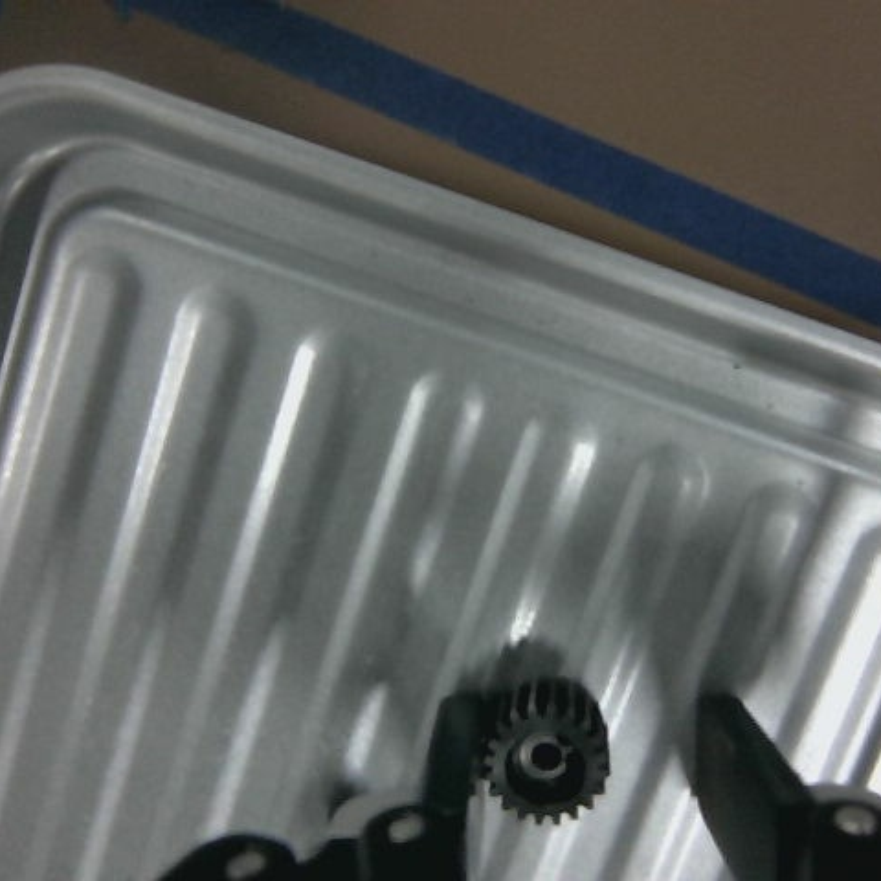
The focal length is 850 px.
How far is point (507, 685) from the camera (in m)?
0.150
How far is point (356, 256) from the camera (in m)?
0.140
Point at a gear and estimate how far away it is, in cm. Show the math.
Position in the image: (547, 766)
Edge pixels: (546, 678), (546, 815)
Apparent size = 815 - 678 = 137 px
Physical size ≈ 2.2 cm
Distance from the camera = focal length * physical size / apparent size = 850 * 2.2 / 137 = 13.6 cm
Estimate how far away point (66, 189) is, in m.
0.139
